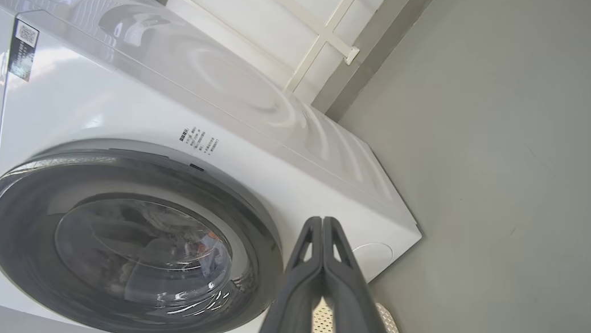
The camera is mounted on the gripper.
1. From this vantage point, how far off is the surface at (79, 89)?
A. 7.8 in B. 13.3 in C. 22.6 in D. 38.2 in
B. 13.3 in
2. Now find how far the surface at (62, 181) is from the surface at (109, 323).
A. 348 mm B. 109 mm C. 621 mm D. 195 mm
A. 348 mm
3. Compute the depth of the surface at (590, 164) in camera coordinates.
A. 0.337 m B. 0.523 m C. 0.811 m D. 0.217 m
A. 0.337 m
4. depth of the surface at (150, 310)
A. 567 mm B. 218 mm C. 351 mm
A. 567 mm
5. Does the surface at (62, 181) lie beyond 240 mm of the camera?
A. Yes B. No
A. Yes
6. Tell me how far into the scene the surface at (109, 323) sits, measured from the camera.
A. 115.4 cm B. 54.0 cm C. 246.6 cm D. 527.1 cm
B. 54.0 cm
